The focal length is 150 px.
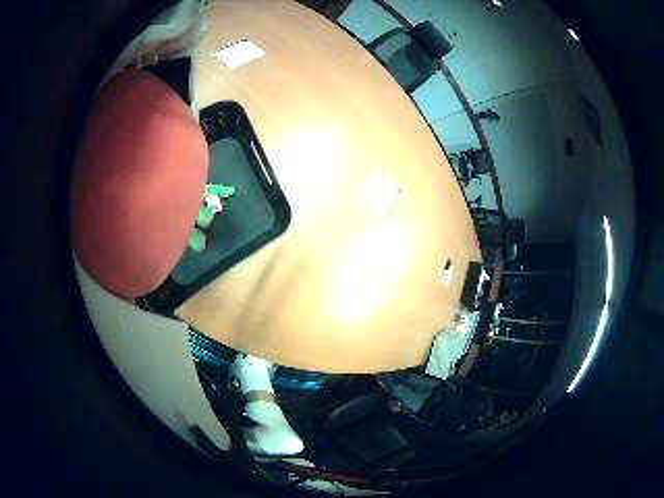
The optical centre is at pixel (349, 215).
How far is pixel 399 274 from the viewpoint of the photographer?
0.62m

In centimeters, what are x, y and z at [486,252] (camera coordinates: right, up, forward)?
(254.1, -76.0, 223.9)

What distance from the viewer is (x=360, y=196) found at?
535mm

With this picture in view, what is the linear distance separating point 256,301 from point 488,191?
379.1cm

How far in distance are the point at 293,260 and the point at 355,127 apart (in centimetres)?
51.1

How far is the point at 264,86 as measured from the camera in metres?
0.36

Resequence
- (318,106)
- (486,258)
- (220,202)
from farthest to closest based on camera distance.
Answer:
1. (486,258)
2. (318,106)
3. (220,202)

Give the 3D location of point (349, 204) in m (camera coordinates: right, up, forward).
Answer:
(-0.004, 0.024, 0.509)

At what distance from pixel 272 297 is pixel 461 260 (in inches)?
53.03

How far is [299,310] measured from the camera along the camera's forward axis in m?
0.39

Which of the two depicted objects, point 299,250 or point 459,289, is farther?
point 459,289

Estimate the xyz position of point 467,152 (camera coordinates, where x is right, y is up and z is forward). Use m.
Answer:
(2.002, 1.009, 2.141)

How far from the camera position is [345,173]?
50.8 cm

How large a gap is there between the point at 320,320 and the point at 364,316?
6.99 inches

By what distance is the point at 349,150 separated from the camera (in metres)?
0.53

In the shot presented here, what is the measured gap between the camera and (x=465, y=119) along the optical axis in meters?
1.85

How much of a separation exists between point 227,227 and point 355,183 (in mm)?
406

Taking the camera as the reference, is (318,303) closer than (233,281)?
No

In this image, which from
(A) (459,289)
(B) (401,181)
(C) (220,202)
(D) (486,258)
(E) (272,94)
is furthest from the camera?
(D) (486,258)

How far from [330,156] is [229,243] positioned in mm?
384

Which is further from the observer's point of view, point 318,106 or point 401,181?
point 401,181

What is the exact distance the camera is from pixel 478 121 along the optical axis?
5.674 feet

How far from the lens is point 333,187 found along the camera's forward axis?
479 millimetres
